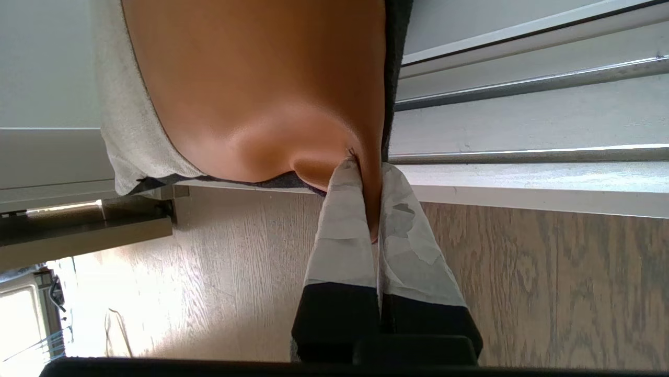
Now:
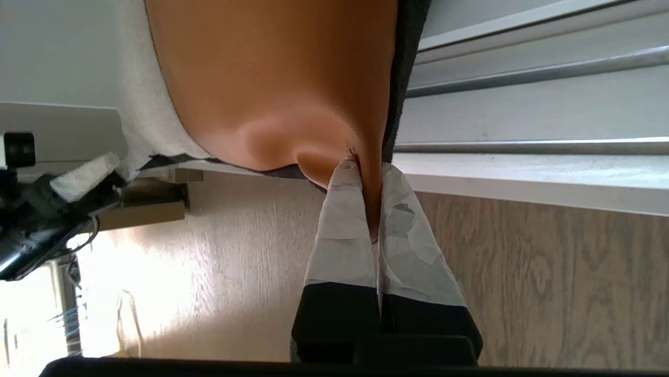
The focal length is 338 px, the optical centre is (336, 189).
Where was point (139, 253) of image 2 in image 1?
[126, 270]
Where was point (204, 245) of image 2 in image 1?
[194, 260]
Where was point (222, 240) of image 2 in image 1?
[213, 254]
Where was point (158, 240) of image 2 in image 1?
[145, 257]
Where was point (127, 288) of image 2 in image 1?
[114, 307]
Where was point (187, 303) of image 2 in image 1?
[180, 319]
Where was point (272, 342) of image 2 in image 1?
[268, 353]
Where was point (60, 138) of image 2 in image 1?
[40, 161]
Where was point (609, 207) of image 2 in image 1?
[585, 210]
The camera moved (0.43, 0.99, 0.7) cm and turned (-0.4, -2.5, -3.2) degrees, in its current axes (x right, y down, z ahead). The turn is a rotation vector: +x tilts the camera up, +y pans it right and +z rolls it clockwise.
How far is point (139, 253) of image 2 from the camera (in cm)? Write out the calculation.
Match in image 1: (126, 270)
Lens distortion: small
Corrected for the turn = (126, 270) rotated by (0.4, 2.5, 3.2) degrees = (142, 254)
Disparity in x = 142 - 139 = 3 px, too small to triangulate
Estimated depth ~ 113.5 cm
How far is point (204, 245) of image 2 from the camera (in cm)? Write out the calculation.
Match in image 1: (194, 260)
Lens distortion: small
Corrected for the turn = (194, 260) rotated by (0.4, 2.5, 3.2) degrees = (208, 249)
Disparity in x = 208 - 204 = 4 px, too small to triangulate
Estimated depth ~ 74.6 cm
